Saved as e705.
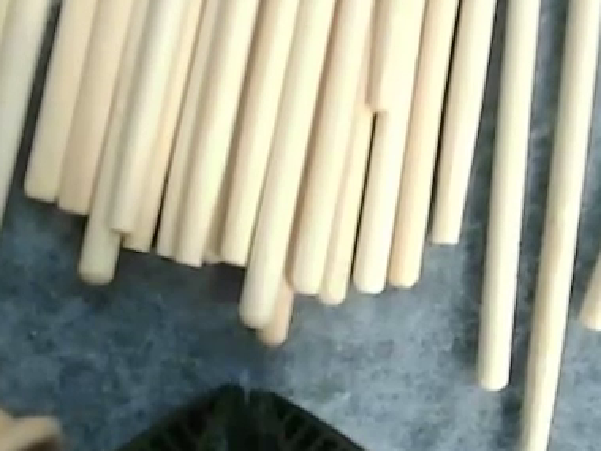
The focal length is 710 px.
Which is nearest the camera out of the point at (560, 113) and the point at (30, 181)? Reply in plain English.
Looks like the point at (30, 181).
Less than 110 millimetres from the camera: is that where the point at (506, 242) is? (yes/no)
No
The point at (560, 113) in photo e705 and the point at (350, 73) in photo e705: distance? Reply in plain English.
About 49 millimetres.
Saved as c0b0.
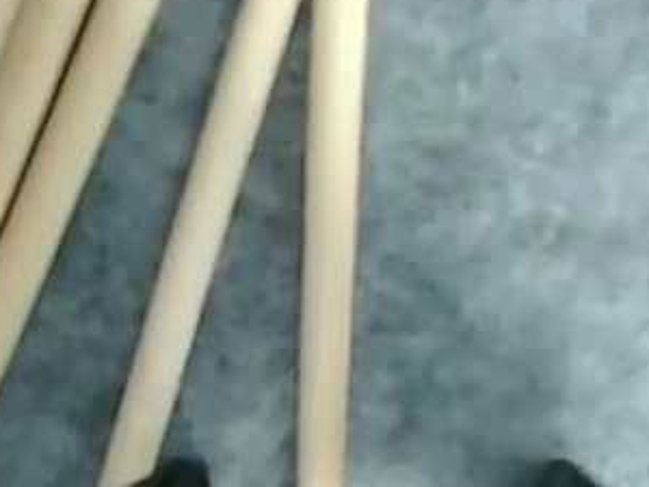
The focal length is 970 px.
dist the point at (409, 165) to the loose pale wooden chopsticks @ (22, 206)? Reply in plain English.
My estimate is 47 millimetres.
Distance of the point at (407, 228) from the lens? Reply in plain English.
About 122 millimetres from the camera.
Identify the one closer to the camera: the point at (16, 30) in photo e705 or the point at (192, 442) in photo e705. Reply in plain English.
The point at (192, 442) in photo e705 is the nearer one.
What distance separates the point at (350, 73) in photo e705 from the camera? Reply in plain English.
That's 138 millimetres.
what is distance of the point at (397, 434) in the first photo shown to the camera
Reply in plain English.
Approximately 147 millimetres.
